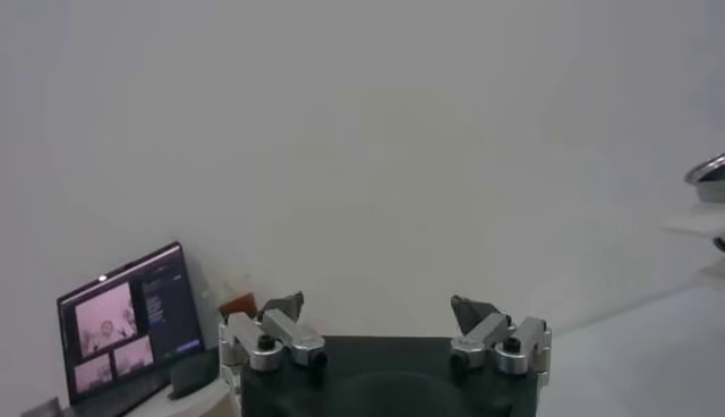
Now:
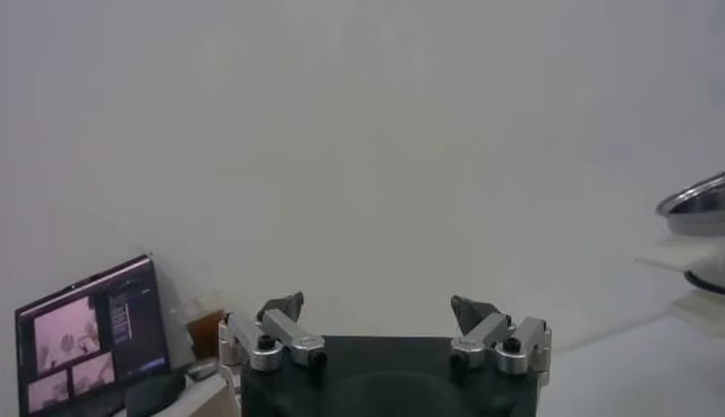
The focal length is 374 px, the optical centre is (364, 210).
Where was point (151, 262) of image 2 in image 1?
[180, 249]
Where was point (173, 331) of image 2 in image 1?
[206, 314]
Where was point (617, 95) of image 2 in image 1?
[641, 65]
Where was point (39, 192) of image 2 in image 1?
[70, 186]
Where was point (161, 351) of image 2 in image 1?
[195, 334]
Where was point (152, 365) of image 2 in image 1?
[187, 346]
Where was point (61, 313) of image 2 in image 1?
[99, 300]
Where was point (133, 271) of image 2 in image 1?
[164, 258]
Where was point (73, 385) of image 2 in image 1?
[115, 367]
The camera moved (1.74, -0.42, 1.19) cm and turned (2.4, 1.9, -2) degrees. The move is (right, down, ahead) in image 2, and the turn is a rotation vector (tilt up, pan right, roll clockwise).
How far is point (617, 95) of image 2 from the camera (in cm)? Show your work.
Match in image 1: (641, 65)
Lens distortion: small
With the camera's turn undone = (641, 65) rotated by (-2.4, -1.9, 2) degrees = (623, 95)
Disparity in x = 623 - 617 = 6 px, too small to triangulate
Depth ~ 62.6 cm
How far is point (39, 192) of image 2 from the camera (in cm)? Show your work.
Match in image 1: (70, 186)
Lens distortion: small
With the camera's turn undone = (70, 186) rotated by (-2.4, -1.9, 2) degrees = (51, 191)
Disparity in x = 51 - 39 = 12 px
Pixels from centre = 51 - 364 = -313 px
Depth = (focal length * move right - pixels from centre * move ahead) / disparity = (374 * 1.74 - (-313) * 1.19) / 12 = (650.76 - (-372.47)) / 12 = 1023.23 / 12 = 85.3 cm
